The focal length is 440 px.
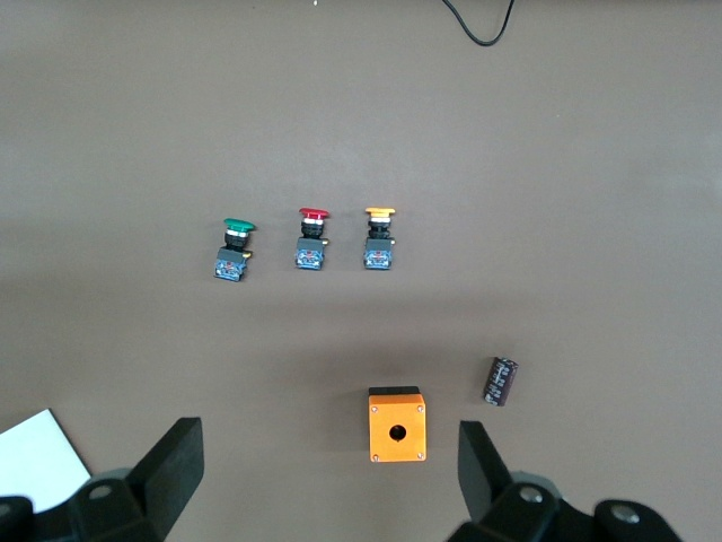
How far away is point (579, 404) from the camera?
2.051 feet

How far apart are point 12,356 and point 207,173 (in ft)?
1.241

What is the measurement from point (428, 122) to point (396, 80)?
0.224 feet

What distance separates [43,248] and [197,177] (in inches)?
9.29

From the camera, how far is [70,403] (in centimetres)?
61.6

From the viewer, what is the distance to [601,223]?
0.597 meters

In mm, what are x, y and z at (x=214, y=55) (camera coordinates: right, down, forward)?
(-195, -284, 567)

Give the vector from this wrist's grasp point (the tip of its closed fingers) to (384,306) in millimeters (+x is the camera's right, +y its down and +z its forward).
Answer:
(39, -13, 443)

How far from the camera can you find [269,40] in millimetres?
565

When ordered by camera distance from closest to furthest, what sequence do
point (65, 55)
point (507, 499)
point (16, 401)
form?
point (507, 499), point (65, 55), point (16, 401)

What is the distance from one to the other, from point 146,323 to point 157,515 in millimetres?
546

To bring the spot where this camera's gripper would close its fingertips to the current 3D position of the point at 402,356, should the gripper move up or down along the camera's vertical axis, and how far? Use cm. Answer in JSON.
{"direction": "down", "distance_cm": 5.8}

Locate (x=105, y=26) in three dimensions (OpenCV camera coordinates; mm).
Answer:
(-336, -320, 561)

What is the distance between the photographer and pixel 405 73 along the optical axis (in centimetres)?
57.2

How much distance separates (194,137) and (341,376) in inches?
15.03

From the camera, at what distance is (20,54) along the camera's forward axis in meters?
0.564

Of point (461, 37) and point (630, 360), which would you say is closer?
point (461, 37)

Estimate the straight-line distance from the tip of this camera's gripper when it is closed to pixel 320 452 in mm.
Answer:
509

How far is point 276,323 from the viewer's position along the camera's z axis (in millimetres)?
608

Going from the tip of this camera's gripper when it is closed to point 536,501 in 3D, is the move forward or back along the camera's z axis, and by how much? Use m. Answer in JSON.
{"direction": "back", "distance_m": 0.063}

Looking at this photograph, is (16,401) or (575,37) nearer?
(575,37)

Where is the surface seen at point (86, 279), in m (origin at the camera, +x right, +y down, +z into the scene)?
(-0.383, 0.009, 0.597)

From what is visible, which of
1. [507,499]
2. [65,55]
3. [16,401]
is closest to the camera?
[507,499]

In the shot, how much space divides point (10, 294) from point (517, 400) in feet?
2.379

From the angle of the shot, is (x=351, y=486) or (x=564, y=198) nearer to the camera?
(x=564, y=198)

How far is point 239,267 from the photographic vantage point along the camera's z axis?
1.869ft

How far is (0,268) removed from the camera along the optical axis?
594 mm
